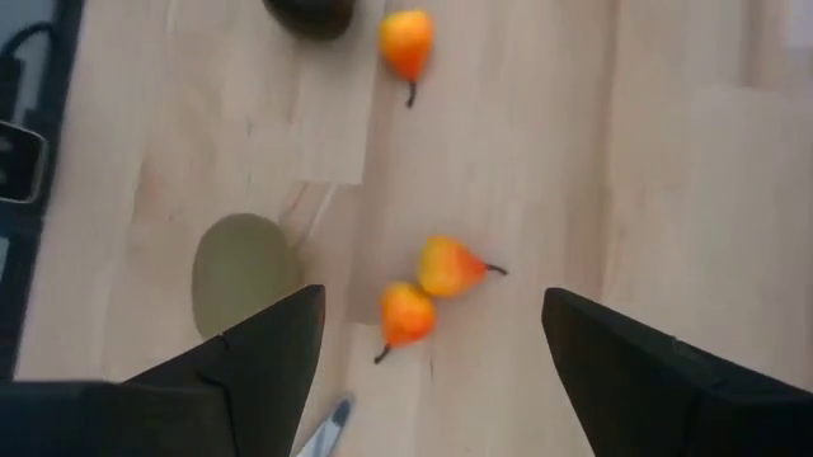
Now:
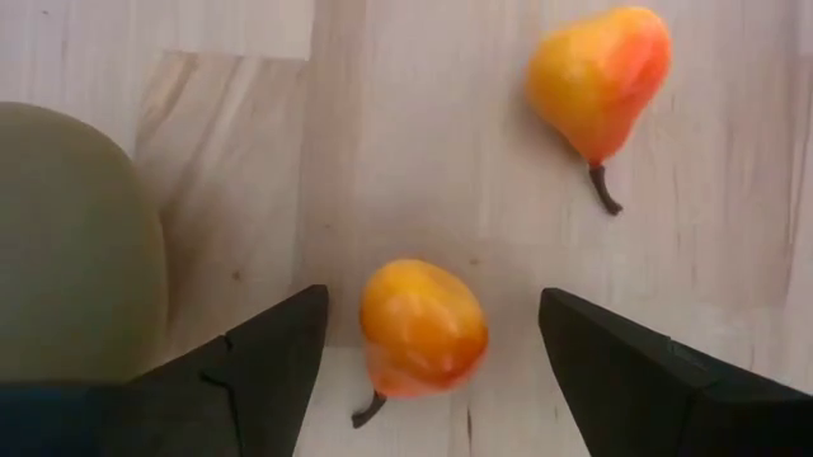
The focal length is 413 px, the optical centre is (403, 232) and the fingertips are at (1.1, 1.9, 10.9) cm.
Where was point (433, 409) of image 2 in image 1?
[415, 353]
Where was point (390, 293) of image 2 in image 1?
[393, 295]
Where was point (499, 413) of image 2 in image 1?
[447, 358]
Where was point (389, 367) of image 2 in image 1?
[393, 330]
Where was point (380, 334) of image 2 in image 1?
[388, 314]
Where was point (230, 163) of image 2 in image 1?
[322, 231]
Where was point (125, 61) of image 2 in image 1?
[275, 184]
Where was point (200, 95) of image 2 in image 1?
[309, 200]
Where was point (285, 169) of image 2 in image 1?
[348, 236]
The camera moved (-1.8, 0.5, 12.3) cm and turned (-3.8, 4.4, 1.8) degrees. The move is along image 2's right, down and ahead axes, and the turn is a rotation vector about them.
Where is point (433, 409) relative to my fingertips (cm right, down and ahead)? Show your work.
Same point in image 1: (415, 353)
Lens distortion: small
Corrected for the turn = (415, 353) rotated by (3.8, -4.4, -1.8) degrees = (387, 324)
Shift in y = 324 - 409 = -85 px
Pixels from centre = 324 - 232 = 92 px
Depth = (focal length * move down - pixels from centre * move ahead) / shift = (413 * 0.5 - 92 * 12.3) / (-85) = (206.5 - 1131.6) / (-85) = -925.1 / (-85) = 10.9 cm
Right of the camera = (x - centre x) * depth / focal length = (433 - 403) * 10.9 / 413 = 0.8 cm
Down from the camera = (y - centre y) * depth / focal length = (409 - 232) * 10.9 / 413 = 4.7 cm
Offset = (right, down, depth) - fingertips = (0.8, 4.7, 10.9) - (1.1, 1.9, 10.9) = (-0.3, 2.8, 0.0) cm
If I closed now, would that point be between the fingertips? no
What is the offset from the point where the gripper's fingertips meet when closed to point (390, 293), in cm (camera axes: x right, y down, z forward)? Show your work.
Same point in image 1: (393, 295)
Lens distortion: small
Corrected for the turn = (393, 295) rotated by (3.8, -4.4, -1.8) degrees = (363, 268)
Shift in x = 363 - 390 = -27 px
Pixels from centre = 363 - 403 = -40 px
Depth = (focal length * move right - pixels from centre * move ahead) / shift = (413 * (-1.8) - (-40) * 12.3) / (-27) = (-743.4 - (-492)) / (-27) = -251.4 / (-27) = 9.3 cm
Right of the camera = (x - centre x) * depth / focal length = (390 - 403) * 9.3 / 413 = -0.3 cm
Down from the camera = (y - centre y) * depth / focal length = (293 - 232) * 9.3 / 413 = 1.4 cm
Offset = (right, down, depth) - fingertips = (-0.3, 1.4, 9.3) - (1.1, 1.9, 10.9) = (-1.4, -0.5, -1.6) cm
If I closed now, would that point be between the fingertips? maybe
